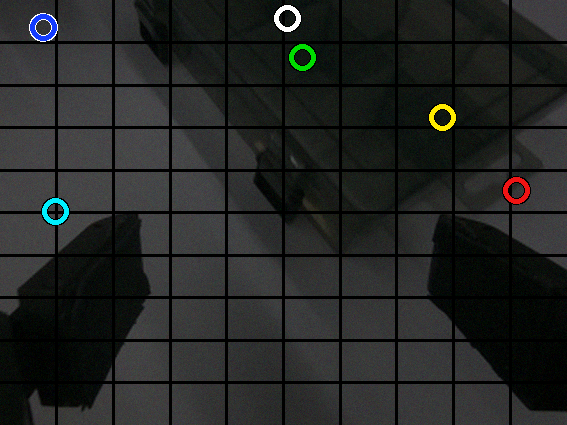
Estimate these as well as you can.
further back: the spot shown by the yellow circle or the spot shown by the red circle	spot shown by the red circle
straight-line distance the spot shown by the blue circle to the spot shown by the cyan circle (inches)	5.0
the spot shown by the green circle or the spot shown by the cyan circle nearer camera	spot shown by the cyan circle
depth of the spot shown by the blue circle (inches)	8.5
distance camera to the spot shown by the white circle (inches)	6.9
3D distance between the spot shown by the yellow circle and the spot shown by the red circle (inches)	2.6
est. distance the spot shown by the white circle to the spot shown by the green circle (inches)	1.2
